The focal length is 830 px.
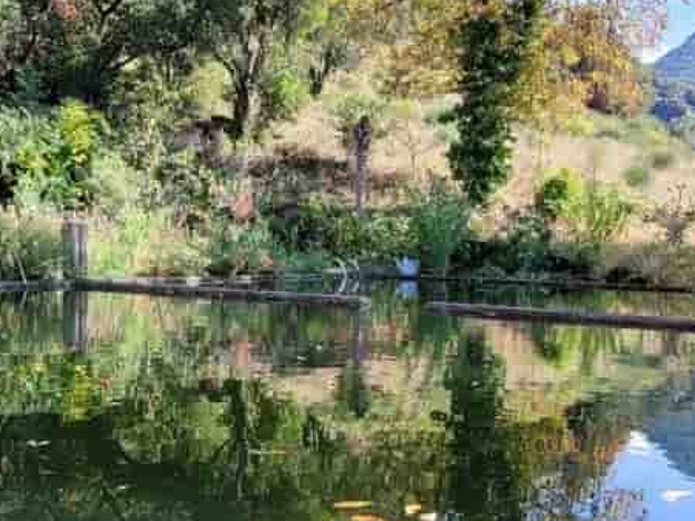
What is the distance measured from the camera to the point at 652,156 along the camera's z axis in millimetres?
19327

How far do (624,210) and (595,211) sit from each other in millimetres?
550

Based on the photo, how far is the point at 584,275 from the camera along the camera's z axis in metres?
12.5

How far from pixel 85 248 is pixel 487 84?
7.08 metres

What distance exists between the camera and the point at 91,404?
11.4 ft

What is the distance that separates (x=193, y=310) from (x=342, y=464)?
5.01 metres

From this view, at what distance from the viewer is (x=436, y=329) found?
252 inches

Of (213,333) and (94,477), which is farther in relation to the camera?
(213,333)

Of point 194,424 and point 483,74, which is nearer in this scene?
point 194,424

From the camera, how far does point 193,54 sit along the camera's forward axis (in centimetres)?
1737

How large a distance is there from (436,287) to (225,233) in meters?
3.17

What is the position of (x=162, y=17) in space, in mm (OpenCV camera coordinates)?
(-3527, -4636, 16180)

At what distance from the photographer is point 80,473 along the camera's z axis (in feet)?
8.30

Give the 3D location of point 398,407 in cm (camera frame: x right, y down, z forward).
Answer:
(22, 64, 357)

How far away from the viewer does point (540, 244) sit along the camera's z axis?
12670 millimetres

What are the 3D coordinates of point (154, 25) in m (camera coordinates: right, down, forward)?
(-3.73, -4.55, 16.41)

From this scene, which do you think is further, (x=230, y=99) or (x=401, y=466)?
(x=230, y=99)

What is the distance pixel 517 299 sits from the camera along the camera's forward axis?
9.24 meters

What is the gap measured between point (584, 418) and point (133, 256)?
26.3 ft

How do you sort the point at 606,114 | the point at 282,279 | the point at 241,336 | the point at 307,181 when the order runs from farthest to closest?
the point at 606,114
the point at 307,181
the point at 282,279
the point at 241,336

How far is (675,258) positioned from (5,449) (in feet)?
35.8

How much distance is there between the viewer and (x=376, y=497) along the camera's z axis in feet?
7.72

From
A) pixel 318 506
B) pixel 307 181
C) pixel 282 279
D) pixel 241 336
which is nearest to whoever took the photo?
pixel 318 506
